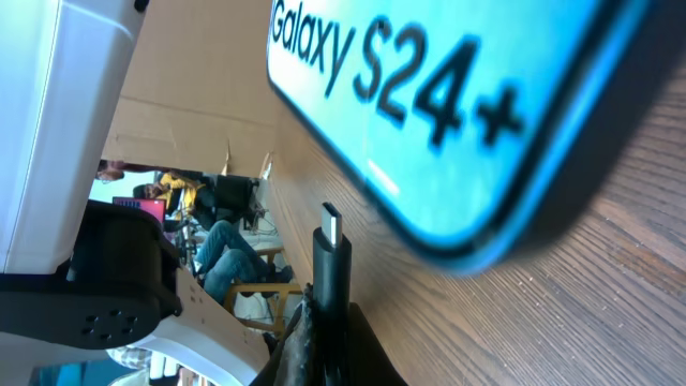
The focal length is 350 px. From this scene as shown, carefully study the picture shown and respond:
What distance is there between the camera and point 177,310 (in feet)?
1.205

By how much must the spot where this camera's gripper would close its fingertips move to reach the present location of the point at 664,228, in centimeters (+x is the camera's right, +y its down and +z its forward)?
(20.0, -1.2, 11.8)

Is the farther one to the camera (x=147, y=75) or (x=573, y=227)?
(x=147, y=75)

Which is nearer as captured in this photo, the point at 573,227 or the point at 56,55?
the point at 56,55

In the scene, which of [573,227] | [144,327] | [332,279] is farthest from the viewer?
[144,327]

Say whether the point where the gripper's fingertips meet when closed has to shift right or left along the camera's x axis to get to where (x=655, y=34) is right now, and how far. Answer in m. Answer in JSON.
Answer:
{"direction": "right", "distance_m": 0.146}

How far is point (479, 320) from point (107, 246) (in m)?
0.350

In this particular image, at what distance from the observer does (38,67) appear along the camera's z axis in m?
0.210

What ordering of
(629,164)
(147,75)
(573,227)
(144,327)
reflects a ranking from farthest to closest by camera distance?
(147,75) > (144,327) > (573,227) > (629,164)

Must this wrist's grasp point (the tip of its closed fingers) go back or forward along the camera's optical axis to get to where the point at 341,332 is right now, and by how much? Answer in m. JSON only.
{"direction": "back", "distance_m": 0.017}

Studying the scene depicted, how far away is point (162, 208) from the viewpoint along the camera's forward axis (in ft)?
10.359

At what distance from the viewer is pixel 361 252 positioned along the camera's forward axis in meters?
0.501

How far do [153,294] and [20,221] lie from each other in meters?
0.121

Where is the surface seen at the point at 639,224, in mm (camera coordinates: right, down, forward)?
(194, 22, 223)

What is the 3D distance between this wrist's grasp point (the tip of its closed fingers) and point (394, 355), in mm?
369

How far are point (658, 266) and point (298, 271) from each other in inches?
22.33

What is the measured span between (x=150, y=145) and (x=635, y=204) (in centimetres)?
85.4

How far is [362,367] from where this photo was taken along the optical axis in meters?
0.060

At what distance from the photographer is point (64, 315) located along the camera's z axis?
30.0 cm

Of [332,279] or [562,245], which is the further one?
[562,245]

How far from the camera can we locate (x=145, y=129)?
773 mm

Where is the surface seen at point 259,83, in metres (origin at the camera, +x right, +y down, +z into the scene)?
(-0.184, -0.250, 0.802)

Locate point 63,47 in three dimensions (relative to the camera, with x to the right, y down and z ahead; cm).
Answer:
(-16.8, -8.7, 20.9)

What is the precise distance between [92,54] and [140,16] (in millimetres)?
38

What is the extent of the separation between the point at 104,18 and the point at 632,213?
14.05 inches

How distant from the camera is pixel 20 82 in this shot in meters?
0.211

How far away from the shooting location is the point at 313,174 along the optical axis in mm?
672
